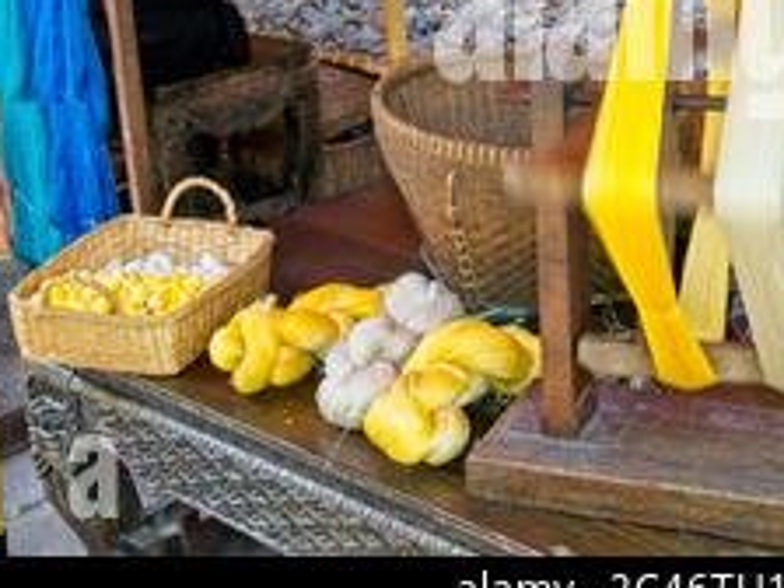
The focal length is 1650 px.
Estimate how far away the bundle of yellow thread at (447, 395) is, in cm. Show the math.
Opposite edges: (513, 325), (385, 458)
True size ≈ 19.6 cm
Apparent size = sqrt((513 - 385)^2 + (458 - 325)^2) = 185 px
Depth = focal length * true size / apparent size = 1650 * 19.6 / 185 = 174.8 cm
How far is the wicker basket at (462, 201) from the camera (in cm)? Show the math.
Opposite edges: (472, 78), (483, 311)
True size ≈ 27.8 cm
Apparent size = sqrt((483 - 472)^2 + (311 - 78)^2) = 233 px
Depth = focal length * true size / apparent size = 1650 * 27.8 / 233 = 196.9 cm
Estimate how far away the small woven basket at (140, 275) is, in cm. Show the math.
Opposite edges: (23, 358), (236, 206)
True size ≈ 30.6 cm
Apparent size = sqrt((236 - 23)^2 + (358 - 206)^2) = 262 px
Depth = focal length * true size / apparent size = 1650 * 30.6 / 262 = 192.7 cm
